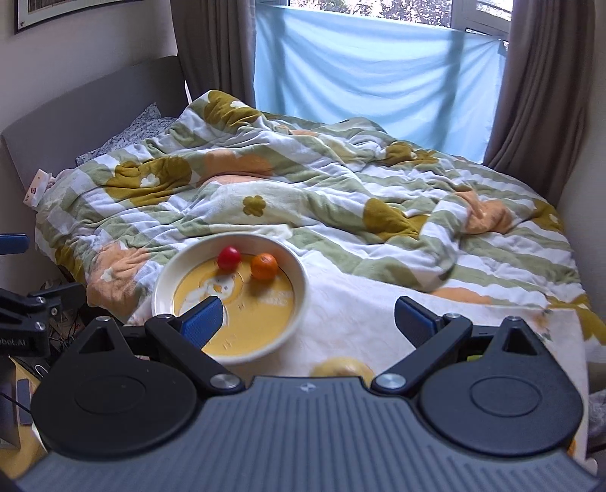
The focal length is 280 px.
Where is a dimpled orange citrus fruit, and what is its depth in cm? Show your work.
Location: (264, 265)
Opposite edges: (250, 266), (278, 266)
Apparent size = 278 - 250 = 28 px
Physical size ≈ 3.5 cm
Distance from the camera = focal length × physical size / apparent size = 280 × 3.5 / 28 = 35.0 cm
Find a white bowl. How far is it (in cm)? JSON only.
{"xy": [188, 258], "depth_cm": 36.1}
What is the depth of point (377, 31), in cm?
105.0
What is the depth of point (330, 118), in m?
1.42
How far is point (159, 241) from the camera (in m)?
0.68
